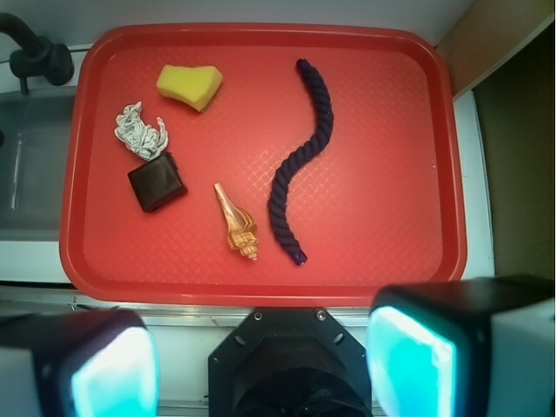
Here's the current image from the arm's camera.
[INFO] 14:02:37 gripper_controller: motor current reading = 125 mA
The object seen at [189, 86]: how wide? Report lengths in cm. 3.7 centimeters
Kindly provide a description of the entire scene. A red tray with rounded corners rests on a light surface beside a grey sink with a dark tap. Several small items are spread across it: a yellow block, a bundle of whitish cord, a dark brown block, a pointed shell and a dark twisted rope. Parts of a black gripper with bright cyan areas are visible along the bottom of the view.
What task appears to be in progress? A gripper appears to be positioned to pick up objects from a tray.
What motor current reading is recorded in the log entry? The recorded motor current reading is 125 mA.
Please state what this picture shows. The picture shows a red tray holding a few small objects, including a dark twisted rope, a yellow piece resembling a sponge and a spiral shell, viewed from above with a gripper at the lower edge.
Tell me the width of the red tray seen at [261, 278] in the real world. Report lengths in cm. 41.4 centimeters
